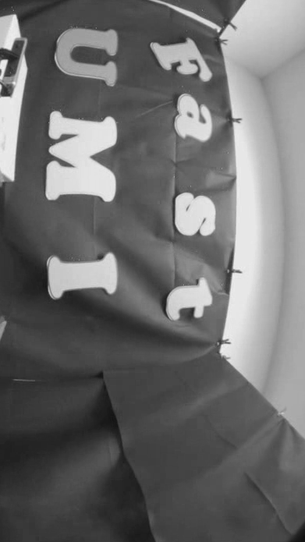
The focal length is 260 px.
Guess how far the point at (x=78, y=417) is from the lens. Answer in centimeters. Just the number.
72.7
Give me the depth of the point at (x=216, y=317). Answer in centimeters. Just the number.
128.3
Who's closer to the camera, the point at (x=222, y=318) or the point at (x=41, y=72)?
point at (x=41, y=72)
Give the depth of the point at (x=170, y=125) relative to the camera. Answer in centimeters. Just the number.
97.8
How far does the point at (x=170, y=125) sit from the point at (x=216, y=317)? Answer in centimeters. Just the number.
97.0
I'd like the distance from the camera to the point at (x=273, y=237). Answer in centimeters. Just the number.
179.5
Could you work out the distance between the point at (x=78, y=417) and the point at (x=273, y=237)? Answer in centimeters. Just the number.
189.8
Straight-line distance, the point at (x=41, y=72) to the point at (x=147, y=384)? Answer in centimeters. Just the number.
136.0
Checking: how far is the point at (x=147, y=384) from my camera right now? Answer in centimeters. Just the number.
97.6
